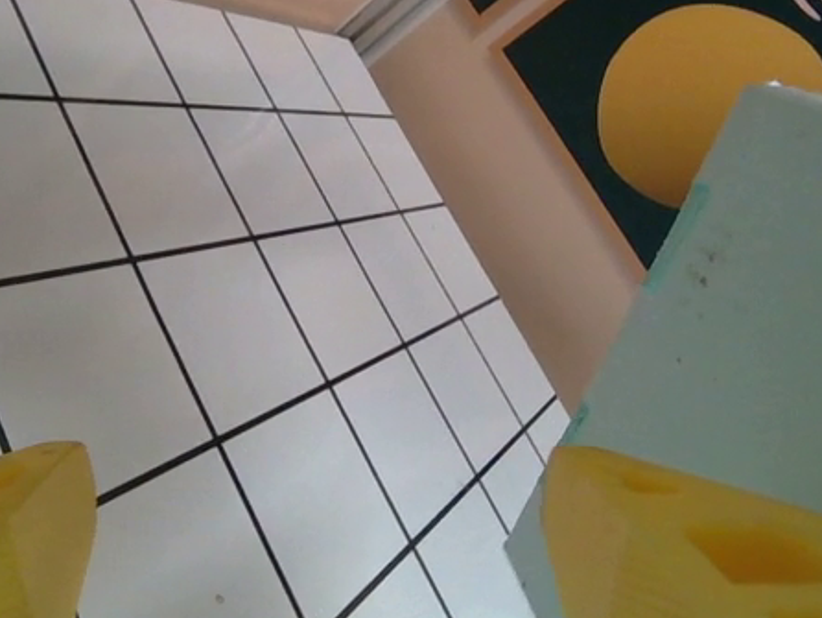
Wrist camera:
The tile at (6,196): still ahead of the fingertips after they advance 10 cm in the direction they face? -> Yes.
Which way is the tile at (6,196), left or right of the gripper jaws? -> left
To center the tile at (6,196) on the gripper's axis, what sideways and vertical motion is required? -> Left: 14.3 cm and down: 7.0 cm.
